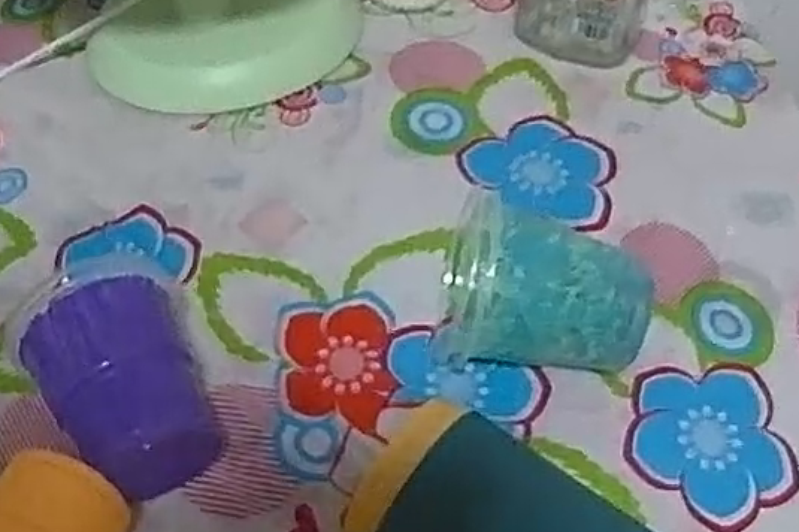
Scanning sideways across the image, starting from which edge, left or right, would the purple cup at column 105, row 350 turn up later? Answer: right
If the robot grabbed at the view's centre and missed the purple cup, which way should the next attempt move, left or right? Answer: left
